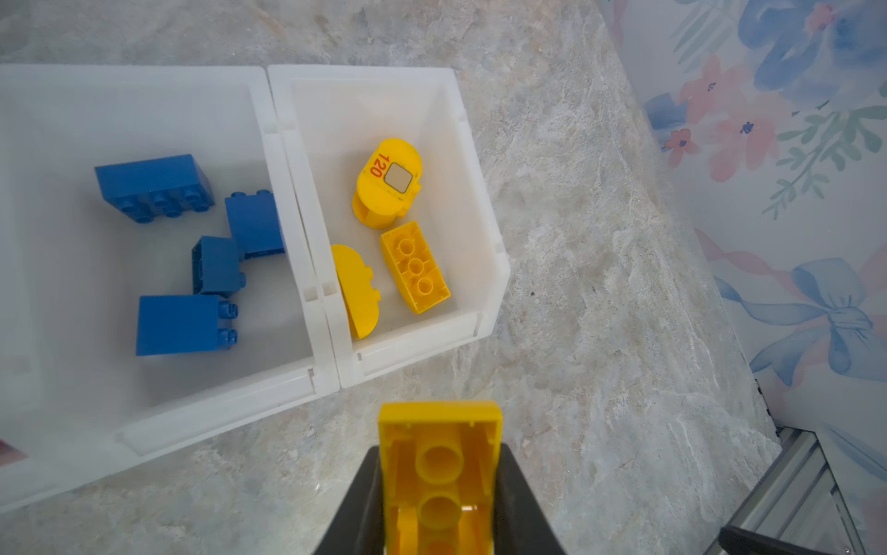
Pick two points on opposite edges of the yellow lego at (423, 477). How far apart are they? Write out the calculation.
Real size ~ 2.9 cm
Edge pixels: (382, 477), (495, 477)
Size in pixels = 495 - 382 = 113 px
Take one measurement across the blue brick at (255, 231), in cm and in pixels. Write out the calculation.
Real size ~ 4.1 cm
Edge pixels: (248, 196), (260, 256)
Size in pixels = sqrt((260 - 248)**2 + (256 - 196)**2) = 61 px
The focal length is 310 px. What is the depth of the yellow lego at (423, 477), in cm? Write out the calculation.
Distance from the camera = focal length * real size / size in pixels = 310 * 2.9 / 113 = 8.0 cm
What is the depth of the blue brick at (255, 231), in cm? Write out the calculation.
Distance from the camera = focal length * real size / size in pixels = 310 * 4.1 / 61 = 20.8 cm
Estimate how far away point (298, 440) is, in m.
0.223
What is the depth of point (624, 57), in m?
0.480
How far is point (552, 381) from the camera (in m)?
0.301
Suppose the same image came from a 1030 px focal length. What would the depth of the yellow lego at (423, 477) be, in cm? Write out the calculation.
Distance from the camera = focal length * real size / size in pixels = 1030 * 2.9 / 113 = 26.4 cm
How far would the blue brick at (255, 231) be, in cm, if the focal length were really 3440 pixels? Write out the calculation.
Distance from the camera = focal length * real size / size in pixels = 3440 * 4.1 / 61 = 231.2 cm
